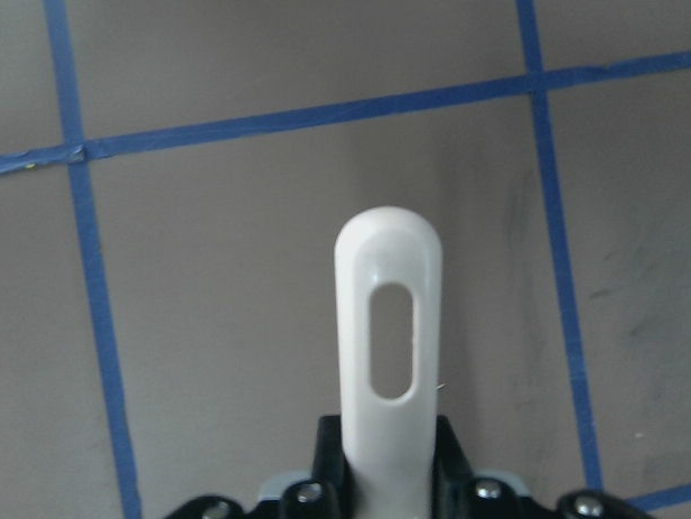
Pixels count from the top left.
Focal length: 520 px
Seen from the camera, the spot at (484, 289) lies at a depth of 280 mm.
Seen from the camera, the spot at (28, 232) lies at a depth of 260 mm.
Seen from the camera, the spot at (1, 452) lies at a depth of 259 mm.
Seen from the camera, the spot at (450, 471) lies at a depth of 126 mm.
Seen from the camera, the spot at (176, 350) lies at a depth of 266 mm.
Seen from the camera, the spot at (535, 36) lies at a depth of 282 mm.
